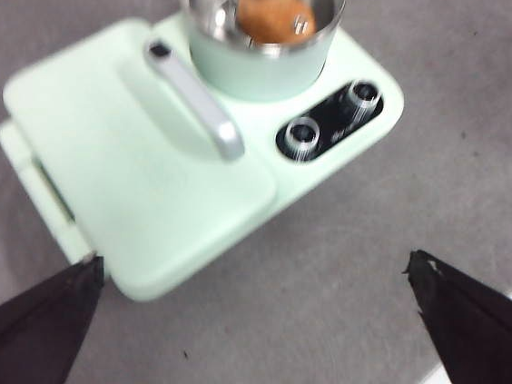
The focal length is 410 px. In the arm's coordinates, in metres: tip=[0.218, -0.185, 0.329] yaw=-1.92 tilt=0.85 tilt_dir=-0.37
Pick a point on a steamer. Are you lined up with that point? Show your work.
Steamer: pixel (255, 75)
Spot straight below the gripper: (255, 349)
Offset right in the picture ≈ 0.001 m
Offset up in the picture ≈ 0.228 m
Picture right, in the arm's axes = (cos(yaw), sin(yaw)) = (cos(-1.92), sin(-1.92)) = (-0.342, -0.940)
Picture up, in the arm's axes = (-sin(yaw), cos(yaw)) = (0.940, -0.342)
Move = offset right × picture right + offset up × picture up = 0.001 × (-0.342, -0.940) + 0.228 × (0.940, -0.342) = (0.214, -0.079) m
Goal = tip + move = (0.218, -0.185) + (0.214, -0.079) = (0.432, -0.264) m
Length of the move = √(0.214² + (-0.079)²) = 0.228 m
Lined up (within 0.02 m)? 0.228 ≥ 0.02, so no
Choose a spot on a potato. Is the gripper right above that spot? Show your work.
Potato: pixel (273, 16)
Spot straight below the gripper: (255, 349)
Offset right in the picture ≈ 0.018 m
Offset up in the picture ≈ 0.272 m
Picture right, in the arm's axes = (cos(yaw), sin(yaw)) = (cos(-1.92), sin(-1.92)) = (-0.342, -0.940)
Picture up, in the arm's axes = (-sin(yaw), cos(yaw)) = (0.940, -0.342)
Move = offset right × picture right + offset up × picture up = 0.018 × (-0.342, -0.940) + 0.272 × (0.940, -0.342) = (0.250, -0.110) m
Goal = tip + move = (0.218, -0.185) + (0.250, -0.110) = (0.468, -0.295) m
Length of the move = √(0.250² + (-0.110)²) = 0.273 m
Lined up (within 0.02 m)? 0.273 ≥ 0.02, so no
